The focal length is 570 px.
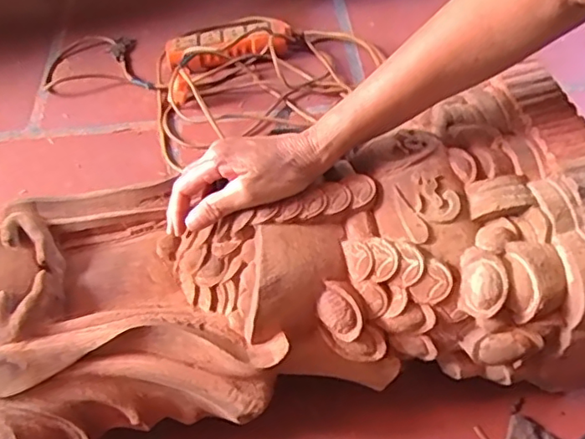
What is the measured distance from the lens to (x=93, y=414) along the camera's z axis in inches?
18.02

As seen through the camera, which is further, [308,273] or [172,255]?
[172,255]

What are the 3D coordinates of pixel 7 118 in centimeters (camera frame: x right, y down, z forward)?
(-49.3, -17.6, 93.5)

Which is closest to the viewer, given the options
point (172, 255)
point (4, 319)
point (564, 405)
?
point (4, 319)

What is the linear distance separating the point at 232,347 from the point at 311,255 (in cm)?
9.9

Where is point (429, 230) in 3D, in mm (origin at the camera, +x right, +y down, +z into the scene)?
(106, 9, 461)

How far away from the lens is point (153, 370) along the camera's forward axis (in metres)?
0.447

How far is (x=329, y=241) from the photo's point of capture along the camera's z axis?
18.50 inches

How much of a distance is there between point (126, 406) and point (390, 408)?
10.54 inches

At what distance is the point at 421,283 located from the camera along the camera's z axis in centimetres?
45.7

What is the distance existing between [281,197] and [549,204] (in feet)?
0.672

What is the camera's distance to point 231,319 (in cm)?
47.0

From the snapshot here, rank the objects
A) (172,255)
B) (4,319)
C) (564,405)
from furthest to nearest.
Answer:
(564,405) > (172,255) > (4,319)

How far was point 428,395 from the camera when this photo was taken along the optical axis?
1.924 feet

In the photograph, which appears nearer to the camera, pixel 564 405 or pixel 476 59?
pixel 476 59

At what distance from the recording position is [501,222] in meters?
0.470

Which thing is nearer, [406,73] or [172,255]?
[406,73]

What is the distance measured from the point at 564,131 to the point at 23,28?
37.04 inches

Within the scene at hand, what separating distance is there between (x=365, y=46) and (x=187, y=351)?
25.26 inches

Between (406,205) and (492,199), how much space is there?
0.065 meters

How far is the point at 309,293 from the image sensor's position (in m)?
0.463

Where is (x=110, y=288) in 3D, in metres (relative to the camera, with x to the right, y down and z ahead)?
(-0.163, 0.062, 0.488)

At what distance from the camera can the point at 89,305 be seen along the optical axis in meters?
0.479
